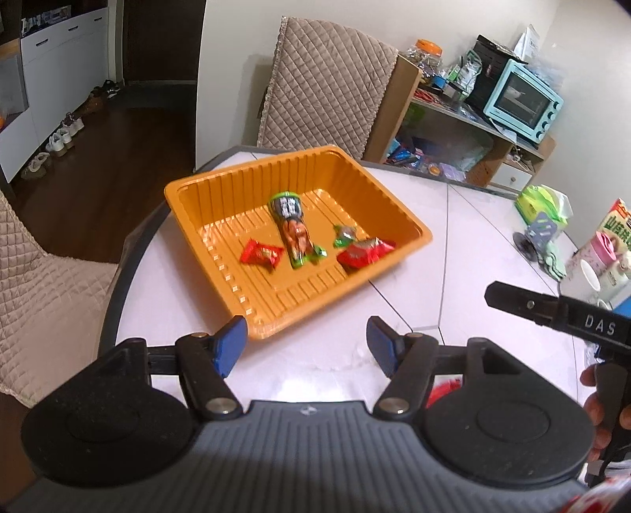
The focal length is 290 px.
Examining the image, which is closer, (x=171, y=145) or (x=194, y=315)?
(x=194, y=315)

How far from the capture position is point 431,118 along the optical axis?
1.308 metres

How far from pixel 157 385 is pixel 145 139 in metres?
1.917

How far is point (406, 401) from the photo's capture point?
0.200 ft

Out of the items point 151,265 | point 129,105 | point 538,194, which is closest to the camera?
point 151,265

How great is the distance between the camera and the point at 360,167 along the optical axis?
0.422 metres

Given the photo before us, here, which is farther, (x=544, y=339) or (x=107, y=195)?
(x=107, y=195)

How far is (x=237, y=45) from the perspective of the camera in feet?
3.218

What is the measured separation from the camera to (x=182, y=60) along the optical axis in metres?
2.120

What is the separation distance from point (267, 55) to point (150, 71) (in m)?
1.975

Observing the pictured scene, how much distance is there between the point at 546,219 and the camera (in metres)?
0.480

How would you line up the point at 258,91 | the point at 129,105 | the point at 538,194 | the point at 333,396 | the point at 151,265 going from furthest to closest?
the point at 129,105 > the point at 258,91 > the point at 538,194 > the point at 151,265 > the point at 333,396

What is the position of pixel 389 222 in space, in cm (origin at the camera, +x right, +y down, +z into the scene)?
(11.3, -3.7, 39.9)

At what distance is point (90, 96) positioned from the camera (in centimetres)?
172.3

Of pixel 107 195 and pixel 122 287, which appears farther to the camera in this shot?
pixel 107 195

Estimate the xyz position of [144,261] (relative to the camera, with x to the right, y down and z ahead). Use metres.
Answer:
(-0.197, 0.014, 0.316)

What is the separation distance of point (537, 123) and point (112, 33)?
3253 mm

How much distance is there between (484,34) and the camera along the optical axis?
92.2cm

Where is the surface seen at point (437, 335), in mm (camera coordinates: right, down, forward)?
(168, 112, 345)

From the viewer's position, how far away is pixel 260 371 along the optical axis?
27.1 cm

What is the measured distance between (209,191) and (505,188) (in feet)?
4.671

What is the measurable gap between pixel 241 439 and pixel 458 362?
0.070 m

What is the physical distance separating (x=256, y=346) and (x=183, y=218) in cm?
15.3
